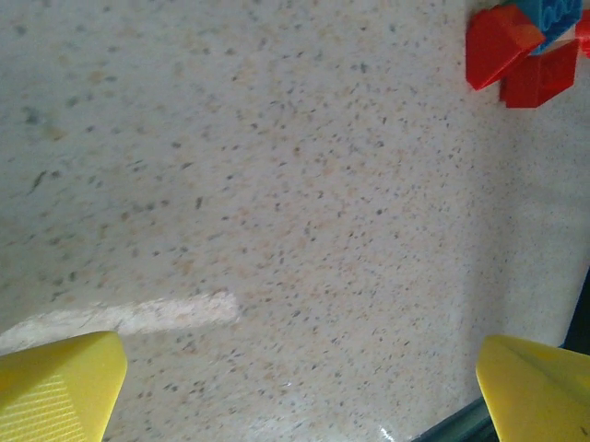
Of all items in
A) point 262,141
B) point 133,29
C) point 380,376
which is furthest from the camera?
point 380,376

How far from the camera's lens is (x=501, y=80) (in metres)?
0.24

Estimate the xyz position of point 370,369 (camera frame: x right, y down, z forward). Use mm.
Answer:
(48, 95, 229)

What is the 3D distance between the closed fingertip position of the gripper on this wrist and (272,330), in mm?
77

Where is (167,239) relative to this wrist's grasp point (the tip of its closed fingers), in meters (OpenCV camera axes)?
(-0.046, -0.027, 0.033)

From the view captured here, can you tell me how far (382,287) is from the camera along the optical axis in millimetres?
214

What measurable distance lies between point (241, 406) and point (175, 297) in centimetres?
7.1

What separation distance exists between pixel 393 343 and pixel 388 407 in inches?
2.19

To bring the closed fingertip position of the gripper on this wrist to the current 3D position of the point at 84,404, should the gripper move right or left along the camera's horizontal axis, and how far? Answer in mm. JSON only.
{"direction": "left", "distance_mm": 47}

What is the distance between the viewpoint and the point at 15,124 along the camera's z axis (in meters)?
0.09

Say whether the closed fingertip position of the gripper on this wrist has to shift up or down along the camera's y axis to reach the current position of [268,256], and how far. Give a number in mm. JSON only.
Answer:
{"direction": "up", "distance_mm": 19}

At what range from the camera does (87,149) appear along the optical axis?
104mm

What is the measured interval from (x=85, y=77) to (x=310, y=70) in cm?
8.2

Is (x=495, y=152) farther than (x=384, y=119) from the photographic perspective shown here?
Yes

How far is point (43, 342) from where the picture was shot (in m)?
0.11

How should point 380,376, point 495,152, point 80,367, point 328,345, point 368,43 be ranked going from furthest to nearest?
point 495,152
point 380,376
point 328,345
point 368,43
point 80,367

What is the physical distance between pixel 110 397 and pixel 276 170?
95 millimetres

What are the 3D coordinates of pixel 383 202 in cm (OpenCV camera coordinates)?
(4.8, -1.0, 19.6)

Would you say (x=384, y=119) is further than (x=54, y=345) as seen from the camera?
Yes

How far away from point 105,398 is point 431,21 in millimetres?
212

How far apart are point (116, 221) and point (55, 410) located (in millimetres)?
59

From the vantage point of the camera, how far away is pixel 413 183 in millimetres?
209

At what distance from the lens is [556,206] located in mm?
383

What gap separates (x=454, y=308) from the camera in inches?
11.24

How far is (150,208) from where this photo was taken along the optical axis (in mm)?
120

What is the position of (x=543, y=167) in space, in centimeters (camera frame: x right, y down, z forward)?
(23.2, -5.0, 33.2)

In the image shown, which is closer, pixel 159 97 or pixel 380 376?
pixel 159 97
